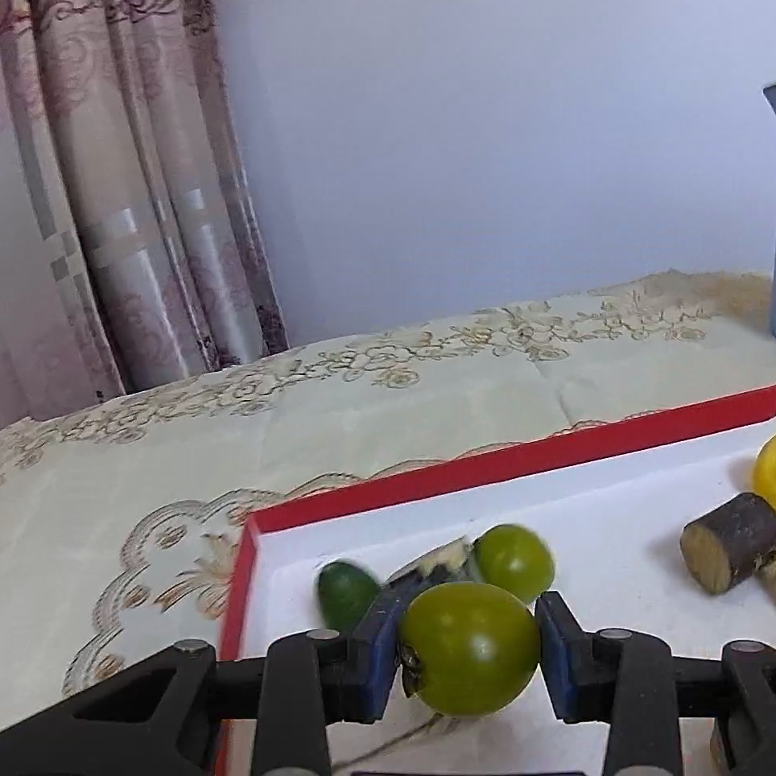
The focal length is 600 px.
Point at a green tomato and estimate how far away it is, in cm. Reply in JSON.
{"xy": [471, 643], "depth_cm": 13.0}
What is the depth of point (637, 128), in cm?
96.1
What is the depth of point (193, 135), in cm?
87.7
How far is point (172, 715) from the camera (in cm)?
7.1
